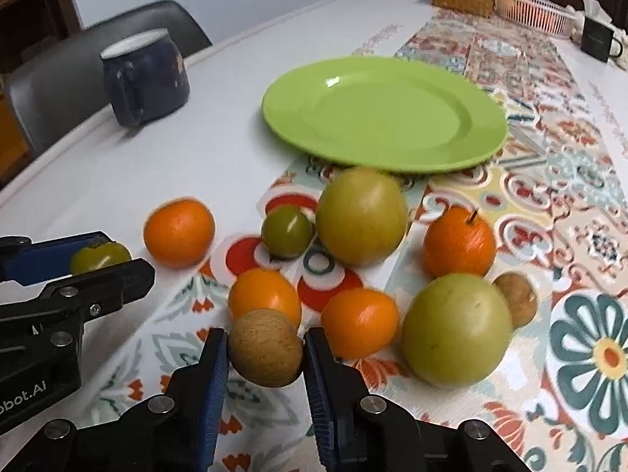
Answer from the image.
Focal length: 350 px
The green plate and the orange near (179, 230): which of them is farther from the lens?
the green plate
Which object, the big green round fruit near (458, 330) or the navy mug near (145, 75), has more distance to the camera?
the navy mug
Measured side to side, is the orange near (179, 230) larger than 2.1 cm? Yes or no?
yes
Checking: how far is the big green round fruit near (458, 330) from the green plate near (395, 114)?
22.9 cm
